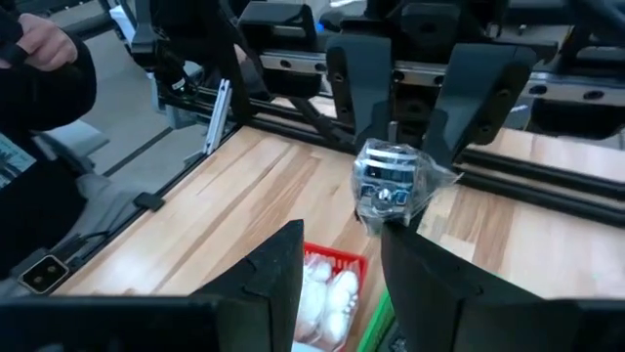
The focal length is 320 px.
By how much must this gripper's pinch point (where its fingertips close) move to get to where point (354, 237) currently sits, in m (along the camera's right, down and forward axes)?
(0.049, 0.068, 0.350)

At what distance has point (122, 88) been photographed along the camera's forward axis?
2.904 meters

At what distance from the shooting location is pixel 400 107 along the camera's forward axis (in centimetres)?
17.2

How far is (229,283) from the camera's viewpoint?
6.4 centimetres

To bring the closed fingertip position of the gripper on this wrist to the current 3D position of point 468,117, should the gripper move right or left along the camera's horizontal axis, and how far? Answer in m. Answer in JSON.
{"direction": "right", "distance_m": 0.050}

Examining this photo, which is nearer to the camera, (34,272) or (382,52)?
(382,52)

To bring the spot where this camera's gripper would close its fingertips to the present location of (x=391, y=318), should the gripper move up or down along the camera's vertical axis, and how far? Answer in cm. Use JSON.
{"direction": "down", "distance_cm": 13.5}

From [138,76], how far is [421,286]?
140.46 inches

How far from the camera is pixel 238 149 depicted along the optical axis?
64.0cm

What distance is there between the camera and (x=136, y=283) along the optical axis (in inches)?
17.44

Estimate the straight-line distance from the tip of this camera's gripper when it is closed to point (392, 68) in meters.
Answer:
0.074

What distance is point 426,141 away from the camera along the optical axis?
0.407 ft

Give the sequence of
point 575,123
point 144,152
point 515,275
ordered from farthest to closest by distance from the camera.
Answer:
point 144,152 → point 515,275 → point 575,123

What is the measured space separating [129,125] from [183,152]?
0.672 meters

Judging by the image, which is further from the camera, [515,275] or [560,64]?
[515,275]

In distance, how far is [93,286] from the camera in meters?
0.447

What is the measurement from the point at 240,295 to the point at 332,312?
0.279 meters

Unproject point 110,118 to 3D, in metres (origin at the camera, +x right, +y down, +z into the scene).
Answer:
(-1.615, -0.467, 2.523)

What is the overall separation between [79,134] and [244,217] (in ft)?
2.284

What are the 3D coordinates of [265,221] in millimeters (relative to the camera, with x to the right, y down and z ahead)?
(-74, 69, 497)

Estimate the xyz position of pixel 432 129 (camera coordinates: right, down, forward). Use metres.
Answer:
(0.047, -0.019, 0.125)

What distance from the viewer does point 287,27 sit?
16.3 cm

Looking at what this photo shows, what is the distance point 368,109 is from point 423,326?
0.086 m

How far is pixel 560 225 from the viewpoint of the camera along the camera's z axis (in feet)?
1.420

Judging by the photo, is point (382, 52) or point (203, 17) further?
point (203, 17)

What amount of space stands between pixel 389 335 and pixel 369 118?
0.903ft

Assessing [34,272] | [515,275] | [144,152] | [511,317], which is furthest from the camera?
[144,152]
